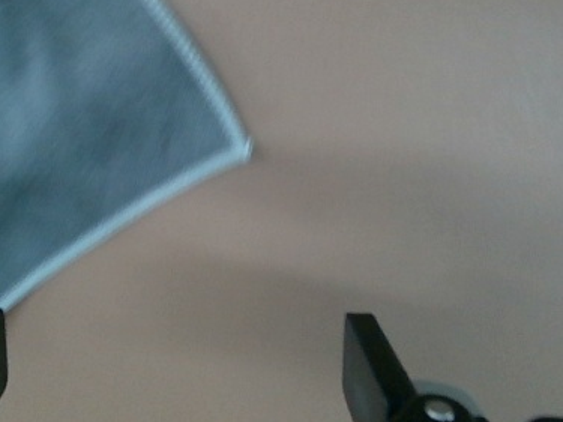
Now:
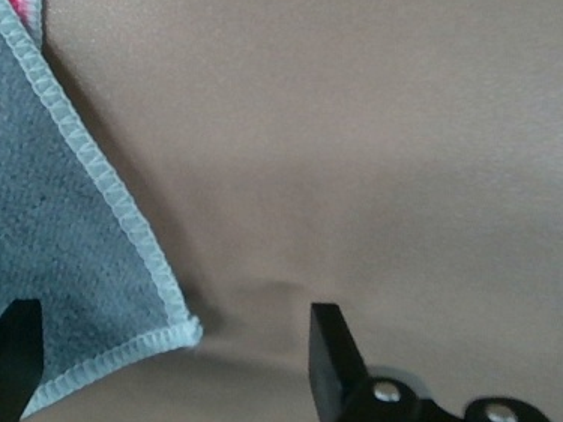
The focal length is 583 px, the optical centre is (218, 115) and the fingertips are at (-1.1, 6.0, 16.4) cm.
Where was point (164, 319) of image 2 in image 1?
[230, 145]
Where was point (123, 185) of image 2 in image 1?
[210, 76]
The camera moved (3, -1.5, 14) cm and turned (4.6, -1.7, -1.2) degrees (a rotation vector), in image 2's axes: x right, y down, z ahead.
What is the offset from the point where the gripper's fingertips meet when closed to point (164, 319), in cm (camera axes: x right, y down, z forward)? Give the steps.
Same point in image 1: (230, 145)
Lens distortion: small
Without the rotation = (230, 145) rotated by (-4.6, 1.7, 1.2) degrees = (246, 193)
Parallax in y = 193 − 319 = -126 px
Pixels from centre = 193 − 115 = 78 px
Depth = (focal length × move down − pixels from centre × move ahead) / parallax = (583 × (-1.5) − 78 × 14) / (-126) = (-874.5 − 1092) / (-126) = -1966.5 / (-126) = 15.6 cm
Right of the camera = (x − centre x) × depth / focal length = (164 − 218) × 15.6 / 583 = -1.4 cm
Down from the camera = (y − centre y) × depth / focal length = (319 − 115) × 15.6 / 583 = 5.5 cm
From the fingertips = (right, down, depth) − fingertips = (-1.4, 5.5, 15.6) − (-1.1, 6.0, 16.4) = (-0.3, -0.5, -0.8) cm
Between the fingers? yes
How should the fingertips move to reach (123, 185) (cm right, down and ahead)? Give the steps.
Same point in image 1: (210, 76)
Lens distortion: small
Without the rotation = (210, 76) rotated by (-4.6, 1.7, 1.2) degrees = (228, 123)
Parallax in x = 228 − 123 = 105 px
Pixels from centre = 228 − 218 = 10 px
Depth = (focal length × move right − pixels from centre × move ahead) / parallax = (583 × 3 − 10 × 14) / 105 = (1749 − 140) / 105 = 1609 / 105 = 15.3 cm
Right of the camera = (x − centre x) × depth / focal length = (123 − 218) × 15.3 / 583 = -2.5 cm
Down from the camera = (y − centre y) × depth / focal length = (185 − 115) × 15.3 / 583 = 1.8 cm
From the fingertips = (right, down, depth) − fingertips = (-2.5, 1.8, 15.3) − (-1.1, 6.0, 16.4) = (-1.4, -4.2, -1.1) cm
Between the fingers? no
